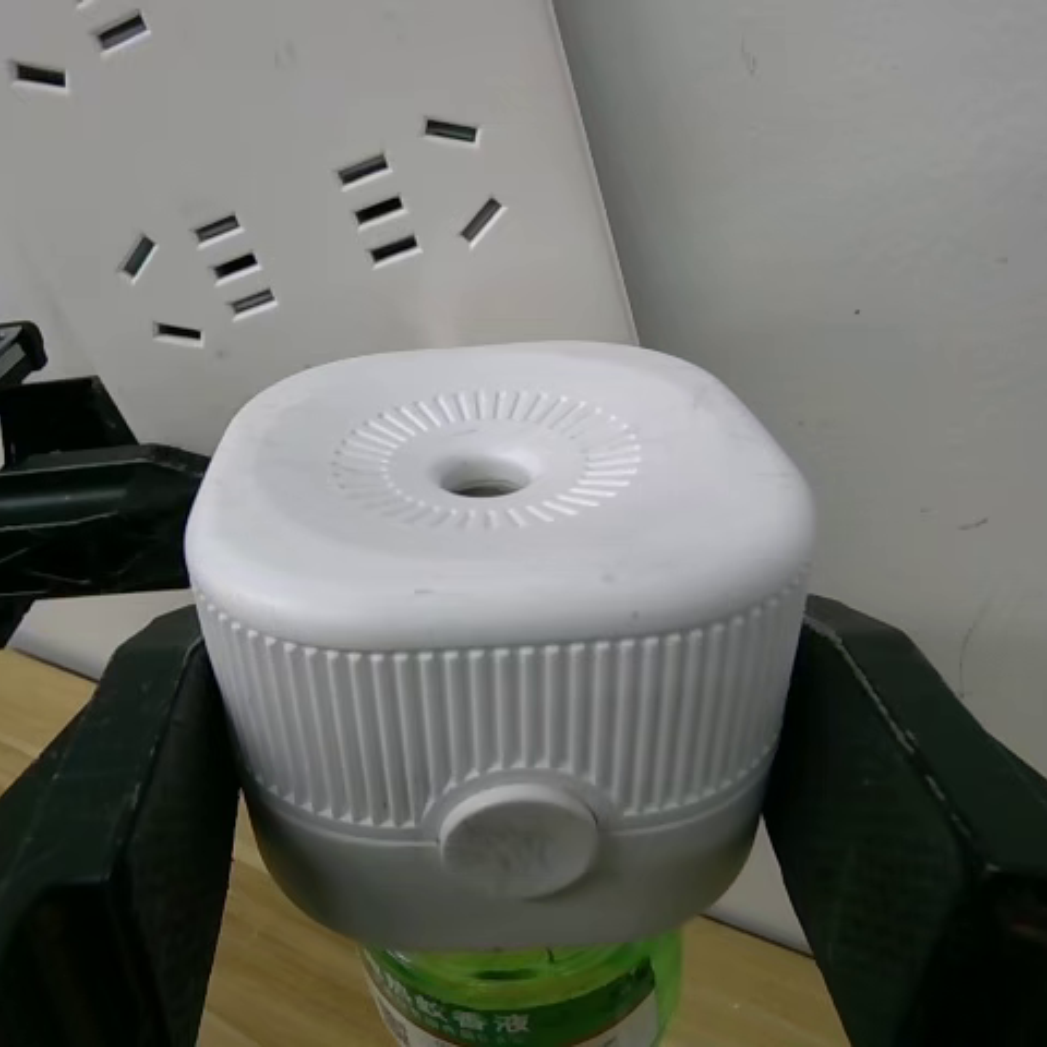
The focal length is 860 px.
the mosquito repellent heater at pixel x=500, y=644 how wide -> 5.0 cm
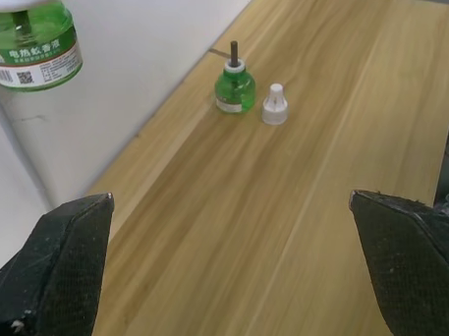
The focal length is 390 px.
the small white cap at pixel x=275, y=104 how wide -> 2.7 cm
